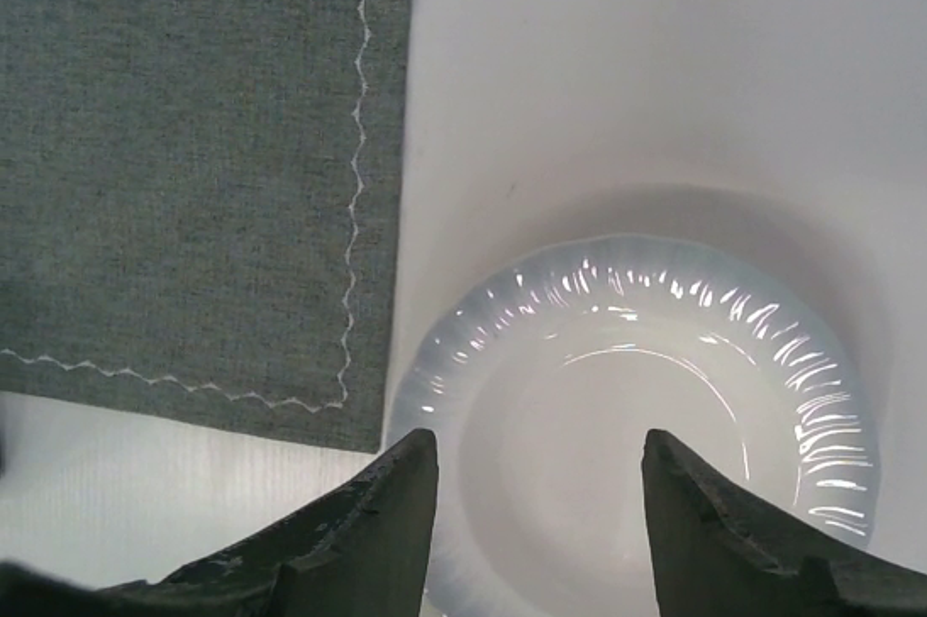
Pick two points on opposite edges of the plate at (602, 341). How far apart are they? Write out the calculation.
Physical size ≈ 21.4 cm
Edge pixels: (434, 606), (804, 306)
Size in pixels = √((804 − 434)² + (606 − 306)²) = 476 px
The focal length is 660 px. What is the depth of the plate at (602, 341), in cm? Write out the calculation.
Depth = focal length × physical size ÷ size in pixels = 660 × 21.4 ÷ 476 = 29.7 cm
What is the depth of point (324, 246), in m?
0.320
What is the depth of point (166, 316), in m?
0.334
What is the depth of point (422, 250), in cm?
31.5
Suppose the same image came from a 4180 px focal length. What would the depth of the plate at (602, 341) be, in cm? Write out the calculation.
Depth = focal length × physical size ÷ size in pixels = 4180 × 21.4 ÷ 476 = 187.9 cm
